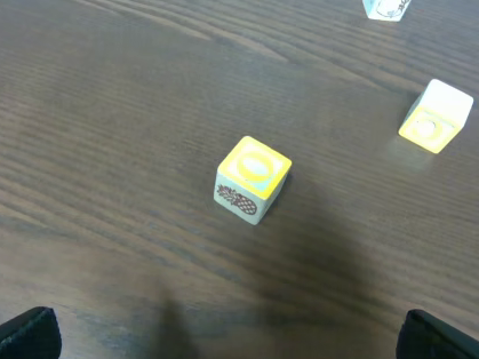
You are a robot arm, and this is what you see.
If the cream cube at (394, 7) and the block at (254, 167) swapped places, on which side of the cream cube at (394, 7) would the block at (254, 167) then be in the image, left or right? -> right
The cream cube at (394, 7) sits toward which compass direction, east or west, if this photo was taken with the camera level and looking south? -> west
